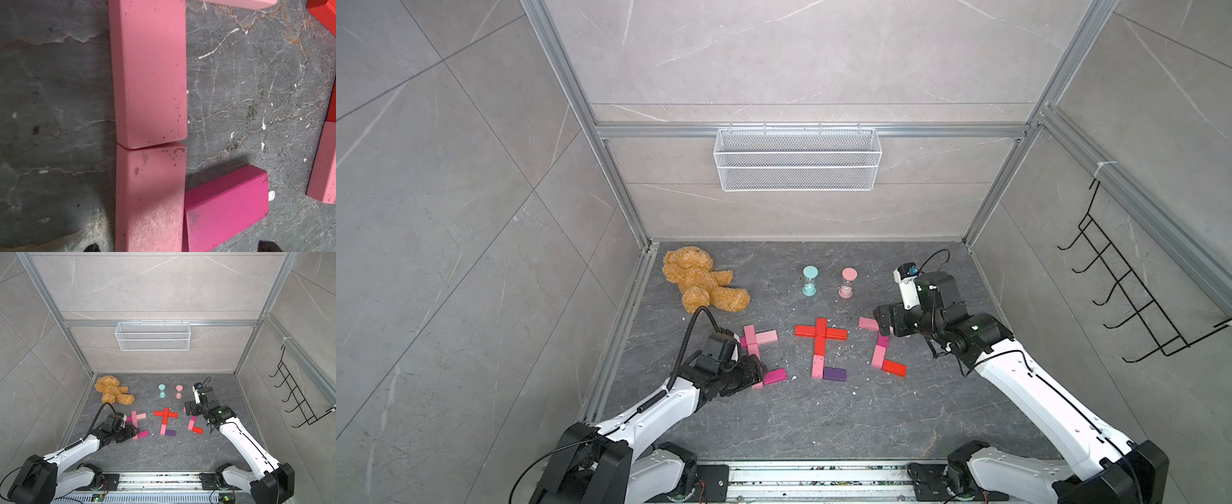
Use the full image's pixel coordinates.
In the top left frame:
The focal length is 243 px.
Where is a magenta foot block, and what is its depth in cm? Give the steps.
Position in the image: (226, 210)
Endpoints: (206, 183), (237, 234)
Span in the image = √((237 − 206)² + (234 − 183)²) = 60 px
Real span ≈ 3.3 cm
Depth = focal length × real span / span in the image = 243 × 3.3 / 60 = 13.4 cm
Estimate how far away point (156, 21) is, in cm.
9.6
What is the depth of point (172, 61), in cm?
10.3
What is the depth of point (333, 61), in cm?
19.7
